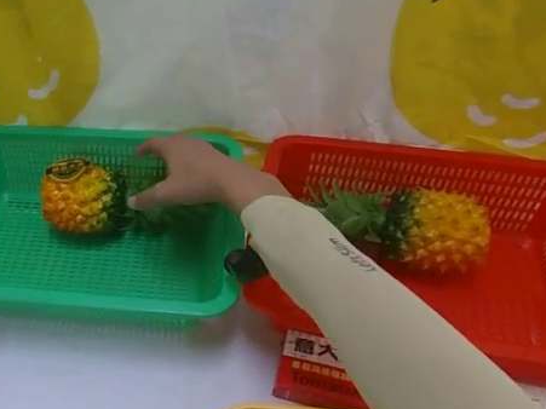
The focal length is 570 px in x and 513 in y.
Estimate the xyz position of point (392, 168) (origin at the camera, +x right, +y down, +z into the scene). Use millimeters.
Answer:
(126, -43, 672)

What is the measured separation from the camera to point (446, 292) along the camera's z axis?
0.689m

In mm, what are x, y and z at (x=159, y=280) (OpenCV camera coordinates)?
(-127, 97, 634)

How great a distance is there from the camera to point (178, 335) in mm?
586

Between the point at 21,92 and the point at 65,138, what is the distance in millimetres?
79

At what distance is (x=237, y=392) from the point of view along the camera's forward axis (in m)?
0.546

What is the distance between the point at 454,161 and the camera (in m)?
0.684

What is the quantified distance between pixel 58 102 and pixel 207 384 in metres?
0.381

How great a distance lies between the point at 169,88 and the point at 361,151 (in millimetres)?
228

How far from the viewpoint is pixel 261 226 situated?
1.435 feet

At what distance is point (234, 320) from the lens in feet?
1.991

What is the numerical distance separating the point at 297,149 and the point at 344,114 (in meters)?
0.066

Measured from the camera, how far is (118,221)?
2.056ft

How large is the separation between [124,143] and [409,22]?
0.328 meters

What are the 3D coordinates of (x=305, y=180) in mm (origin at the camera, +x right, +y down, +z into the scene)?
(36, -32, 710)

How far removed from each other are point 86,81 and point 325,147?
0.282 m

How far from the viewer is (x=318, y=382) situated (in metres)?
0.544

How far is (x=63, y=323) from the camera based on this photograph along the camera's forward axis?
0.579 metres
